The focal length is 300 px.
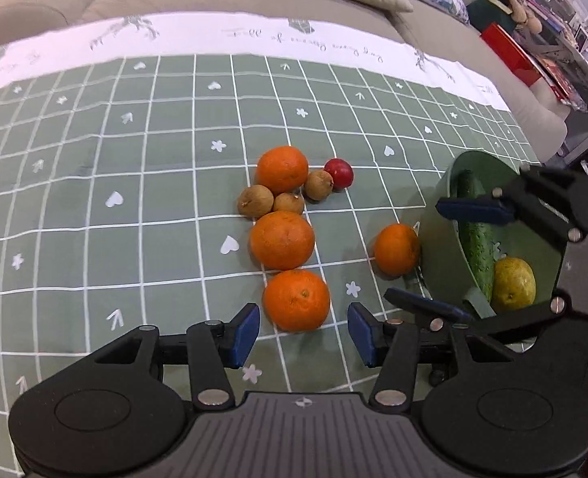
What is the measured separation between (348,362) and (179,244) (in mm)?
159

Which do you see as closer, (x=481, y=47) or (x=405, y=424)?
(x=405, y=424)

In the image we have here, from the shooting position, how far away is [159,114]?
267 millimetres

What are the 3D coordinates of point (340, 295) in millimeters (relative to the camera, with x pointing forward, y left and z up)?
(239, -38, -46)

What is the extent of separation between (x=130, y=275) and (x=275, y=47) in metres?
0.36

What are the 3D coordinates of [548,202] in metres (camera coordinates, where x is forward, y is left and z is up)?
(0.127, -0.148, 0.021)

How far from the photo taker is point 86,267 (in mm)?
191

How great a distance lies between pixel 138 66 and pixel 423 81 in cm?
45.4

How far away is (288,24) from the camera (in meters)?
0.42

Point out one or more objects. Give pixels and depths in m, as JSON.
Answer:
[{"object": "smooth green bowl", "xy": [443, 227], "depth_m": 0.206}, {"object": "dimpled round orange", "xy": [297, 299], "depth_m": 0.191}]

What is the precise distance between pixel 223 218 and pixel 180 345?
0.515 feet

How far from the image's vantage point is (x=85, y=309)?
0.18 meters

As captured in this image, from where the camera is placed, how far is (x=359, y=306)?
0.448ft

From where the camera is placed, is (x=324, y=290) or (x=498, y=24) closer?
(x=324, y=290)

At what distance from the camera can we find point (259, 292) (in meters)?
0.22

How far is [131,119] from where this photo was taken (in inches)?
10.07

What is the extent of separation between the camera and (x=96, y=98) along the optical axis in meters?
0.26
